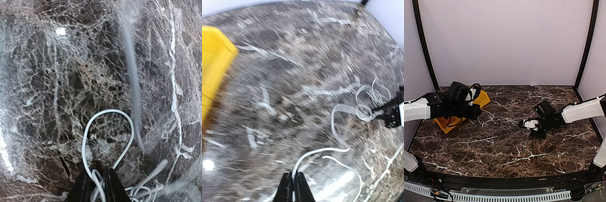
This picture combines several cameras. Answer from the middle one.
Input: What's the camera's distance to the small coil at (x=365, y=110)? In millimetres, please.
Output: 333
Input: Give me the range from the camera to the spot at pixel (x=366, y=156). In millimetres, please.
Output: 289
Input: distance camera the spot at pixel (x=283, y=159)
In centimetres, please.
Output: 24.4
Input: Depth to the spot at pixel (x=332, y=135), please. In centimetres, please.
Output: 28.6
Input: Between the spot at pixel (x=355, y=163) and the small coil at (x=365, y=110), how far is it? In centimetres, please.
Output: 13.0
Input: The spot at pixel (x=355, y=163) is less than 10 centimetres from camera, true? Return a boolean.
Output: false
